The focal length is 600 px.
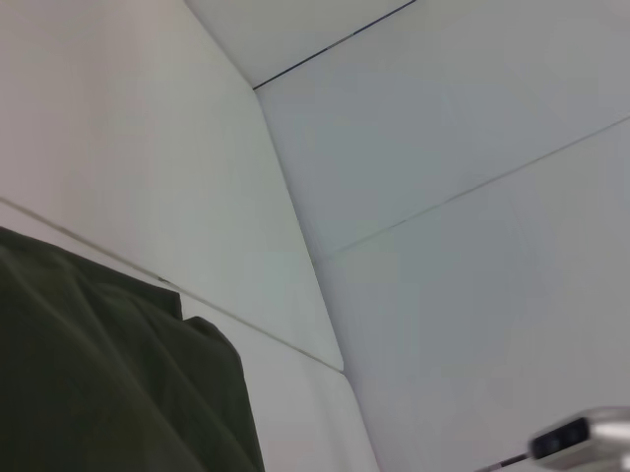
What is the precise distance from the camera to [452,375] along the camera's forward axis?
82.2 centimetres

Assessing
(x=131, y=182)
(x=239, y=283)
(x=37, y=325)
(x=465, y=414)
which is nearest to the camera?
(x=37, y=325)

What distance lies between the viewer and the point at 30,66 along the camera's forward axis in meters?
0.448

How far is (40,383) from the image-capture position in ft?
1.051

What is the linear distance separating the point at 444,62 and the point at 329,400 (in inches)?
23.14

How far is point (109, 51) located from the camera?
23.25 inches

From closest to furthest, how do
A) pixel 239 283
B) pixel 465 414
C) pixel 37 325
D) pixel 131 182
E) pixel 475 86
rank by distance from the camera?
pixel 37 325
pixel 131 182
pixel 239 283
pixel 465 414
pixel 475 86

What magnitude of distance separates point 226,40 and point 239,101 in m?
0.124

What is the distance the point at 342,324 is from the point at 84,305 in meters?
0.573

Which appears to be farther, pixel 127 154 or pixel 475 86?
pixel 475 86

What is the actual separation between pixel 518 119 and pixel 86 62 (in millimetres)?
634

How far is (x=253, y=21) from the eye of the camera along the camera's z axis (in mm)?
1012

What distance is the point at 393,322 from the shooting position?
0.882 m

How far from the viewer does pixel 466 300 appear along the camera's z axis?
0.848 metres

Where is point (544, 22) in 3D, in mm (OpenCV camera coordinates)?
(372, -343, 954)

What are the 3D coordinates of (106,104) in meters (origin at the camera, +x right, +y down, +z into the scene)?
(-0.178, -0.120, 0.535)

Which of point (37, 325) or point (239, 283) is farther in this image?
point (239, 283)

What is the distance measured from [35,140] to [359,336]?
1.933 ft

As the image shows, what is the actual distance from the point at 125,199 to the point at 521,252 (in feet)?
1.861

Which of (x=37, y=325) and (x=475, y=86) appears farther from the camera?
(x=475, y=86)

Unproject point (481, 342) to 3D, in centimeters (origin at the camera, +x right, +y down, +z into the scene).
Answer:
(23.6, 14.1, 82.0)

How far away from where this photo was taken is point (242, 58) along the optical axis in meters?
1.066

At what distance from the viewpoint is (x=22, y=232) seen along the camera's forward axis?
359mm
